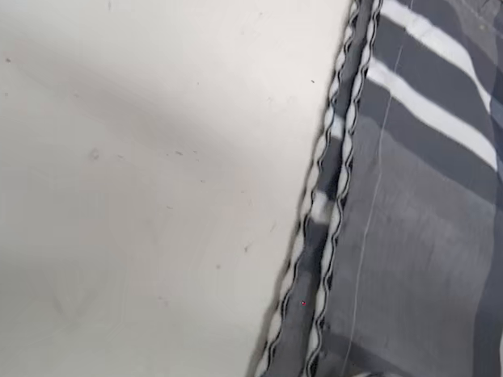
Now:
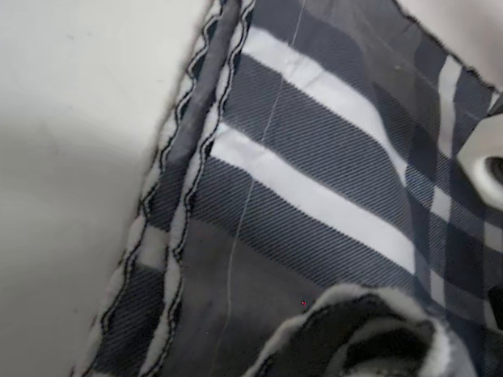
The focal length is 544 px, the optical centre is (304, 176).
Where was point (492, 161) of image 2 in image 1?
moved
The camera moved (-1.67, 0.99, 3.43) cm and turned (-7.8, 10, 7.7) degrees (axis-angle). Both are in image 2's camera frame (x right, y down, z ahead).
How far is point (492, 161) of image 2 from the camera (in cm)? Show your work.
Match in image 1: it moved, so can't triangulate
Estimated depth ≈ 19.4 cm
